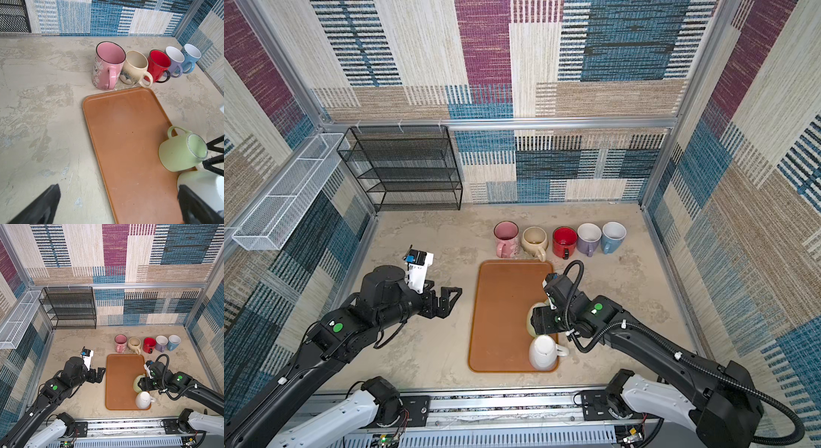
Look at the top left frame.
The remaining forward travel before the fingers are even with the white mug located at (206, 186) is 10.7cm.
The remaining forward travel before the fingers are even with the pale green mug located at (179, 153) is 16.3cm.
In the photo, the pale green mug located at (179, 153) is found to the right of the gripper.
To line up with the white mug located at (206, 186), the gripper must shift right.
